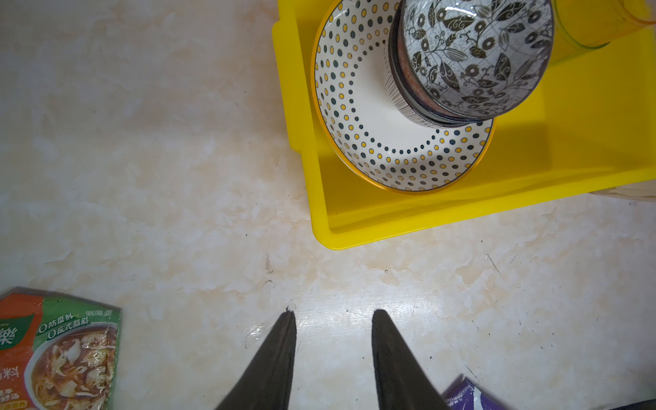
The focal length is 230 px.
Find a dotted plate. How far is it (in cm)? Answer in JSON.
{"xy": [408, 157], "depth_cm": 25.3}
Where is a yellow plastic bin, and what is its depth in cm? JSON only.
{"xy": [575, 142], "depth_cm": 29.5}
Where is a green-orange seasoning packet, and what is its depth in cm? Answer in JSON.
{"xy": [60, 333], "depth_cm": 22.2}
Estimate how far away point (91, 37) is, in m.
0.234
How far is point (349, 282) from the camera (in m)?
0.281
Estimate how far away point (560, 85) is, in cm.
30.0
